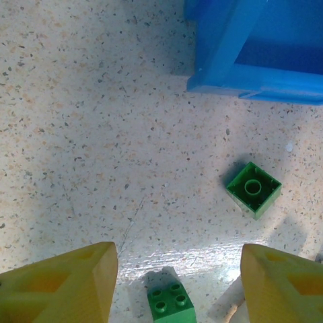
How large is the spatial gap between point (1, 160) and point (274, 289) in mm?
190

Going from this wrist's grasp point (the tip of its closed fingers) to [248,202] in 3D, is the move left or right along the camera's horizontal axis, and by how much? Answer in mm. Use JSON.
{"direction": "right", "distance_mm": 64}

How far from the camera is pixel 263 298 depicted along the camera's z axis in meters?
0.070

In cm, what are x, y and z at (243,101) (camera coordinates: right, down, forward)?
(7.0, -5.1, 21.9)

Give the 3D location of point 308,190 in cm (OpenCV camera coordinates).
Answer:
(13.9, 2.7, 24.1)

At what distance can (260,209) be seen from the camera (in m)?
0.199

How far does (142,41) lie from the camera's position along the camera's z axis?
19.8cm

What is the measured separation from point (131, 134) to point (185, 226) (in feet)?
0.290

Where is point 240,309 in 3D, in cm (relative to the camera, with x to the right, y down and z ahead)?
(7.1, 13.3, 23.0)

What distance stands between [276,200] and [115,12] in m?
0.206

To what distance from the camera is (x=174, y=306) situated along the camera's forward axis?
0.197 m

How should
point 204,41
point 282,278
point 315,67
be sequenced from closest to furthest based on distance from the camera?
point 282,278 → point 204,41 → point 315,67

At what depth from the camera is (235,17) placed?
115 mm

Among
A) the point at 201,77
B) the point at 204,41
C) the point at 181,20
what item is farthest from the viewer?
the point at 181,20

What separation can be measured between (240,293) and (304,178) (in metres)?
0.123

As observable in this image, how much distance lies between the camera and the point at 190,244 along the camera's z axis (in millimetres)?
222

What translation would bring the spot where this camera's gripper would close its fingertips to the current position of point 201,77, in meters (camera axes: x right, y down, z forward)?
(0.017, -0.083, 0.059)

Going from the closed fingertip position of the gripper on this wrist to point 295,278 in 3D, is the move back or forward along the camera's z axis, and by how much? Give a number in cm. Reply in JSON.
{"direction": "back", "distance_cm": 2.6}

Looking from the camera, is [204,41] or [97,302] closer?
[97,302]

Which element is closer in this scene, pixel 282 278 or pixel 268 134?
pixel 282 278

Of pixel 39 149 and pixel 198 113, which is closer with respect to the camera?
pixel 39 149

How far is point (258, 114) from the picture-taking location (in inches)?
8.78

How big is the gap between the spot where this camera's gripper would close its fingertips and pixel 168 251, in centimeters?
13.3

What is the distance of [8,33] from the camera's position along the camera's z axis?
18.0 centimetres

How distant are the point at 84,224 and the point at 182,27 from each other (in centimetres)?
17.0

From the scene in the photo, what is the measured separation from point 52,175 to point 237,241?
0.164 meters
